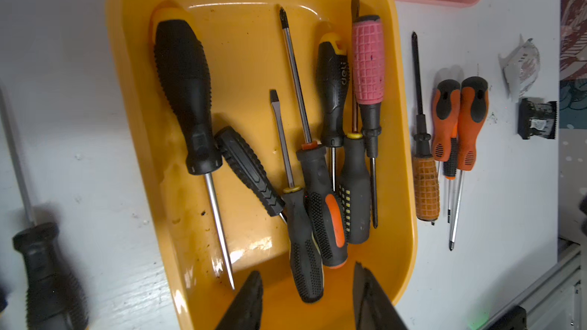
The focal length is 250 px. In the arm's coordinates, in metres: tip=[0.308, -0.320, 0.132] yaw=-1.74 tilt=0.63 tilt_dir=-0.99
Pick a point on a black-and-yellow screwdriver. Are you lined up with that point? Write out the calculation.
Black-and-yellow screwdriver: at (184, 89)
Going straight down, the gripper lands at: (241, 200)
Error right in the picture ≈ -0.037 m
Error up in the picture ≈ 0.074 m
Picture right, in the arm's axes = (cos(yaw), sin(yaw)) = (cos(-1.74), sin(-1.74)) = (-0.168, -0.986)
Picture up, in the arm's axes = (-sin(yaw), cos(yaw)) = (0.986, -0.168)
Move = error right * picture right + error up * picture up = -0.037 * (-0.168, -0.986) + 0.074 * (0.986, -0.168) = (0.079, 0.024) m
New position = tip + move = (0.308, -0.320) + (0.079, 0.024) = (0.387, -0.296) m
Length of the move = sqrt(0.079^2 + 0.024^2) = 0.083 m
Lined up (within 0.02 m)? 0.083 >= 0.02, so no
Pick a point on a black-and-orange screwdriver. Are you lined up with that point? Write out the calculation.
Black-and-orange screwdriver: at (325, 218)
Going straight down, the gripper lands at: (241, 200)
Error right in the picture ≈ 0.057 m
Error up in the picture ≈ -0.014 m
Picture right, in the arm's axes = (cos(yaw), sin(yaw)) = (cos(-1.74), sin(-1.74)) = (-0.168, -0.986)
Picture up, in the arm's axes = (-sin(yaw), cos(yaw)) = (0.986, -0.168)
Move = error right * picture right + error up * picture up = 0.057 * (-0.168, -0.986) + (-0.014) * (0.986, -0.168) = (-0.023, -0.054) m
New position = tip + move = (0.308, -0.320) + (-0.023, -0.054) = (0.285, -0.374) m
Length of the move = sqrt((-0.023)^2 + (-0.054)^2) = 0.059 m
Lined up (within 0.02 m)? 0.059 >= 0.02, so no
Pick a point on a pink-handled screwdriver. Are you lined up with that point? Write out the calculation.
Pink-handled screwdriver: at (367, 62)
Going straight down, the gripper lands at: (241, 200)
Error right in the picture ≈ 0.072 m
Error up in the picture ≈ 0.094 m
Picture right, in the arm's axes = (cos(yaw), sin(yaw)) = (cos(-1.74), sin(-1.74)) = (-0.168, -0.986)
Picture up, in the arm's axes = (-sin(yaw), cos(yaw)) = (0.986, -0.168)
Move = error right * picture right + error up * picture up = 0.072 * (-0.168, -0.986) + 0.094 * (0.986, -0.168) = (0.081, -0.087) m
New position = tip + move = (0.308, -0.320) + (0.081, -0.087) = (0.389, -0.407) m
Length of the move = sqrt(0.081^2 + (-0.087)^2) = 0.119 m
Lined up (within 0.02 m)? 0.119 >= 0.02, so no
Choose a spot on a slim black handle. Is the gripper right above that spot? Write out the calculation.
Slim black handle: at (301, 248)
Going straight down, the gripper lands at: (241, 200)
Error right in the picture ≈ 0.038 m
Error up in the picture ≈ -0.032 m
Picture right, in the arm's axes = (cos(yaw), sin(yaw)) = (cos(-1.74), sin(-1.74)) = (-0.168, -0.986)
Picture up, in the arm's axes = (-sin(yaw), cos(yaw)) = (0.986, -0.168)
Move = error right * picture right + error up * picture up = 0.038 * (-0.168, -0.986) + (-0.032) * (0.986, -0.168) = (-0.038, -0.032) m
New position = tip + move = (0.308, -0.320) + (-0.038, -0.032) = (0.270, -0.352) m
Length of the move = sqrt((-0.038)^2 + (-0.032)^2) = 0.050 m
Lined up (within 0.02 m)? 0.050 >= 0.02, so no
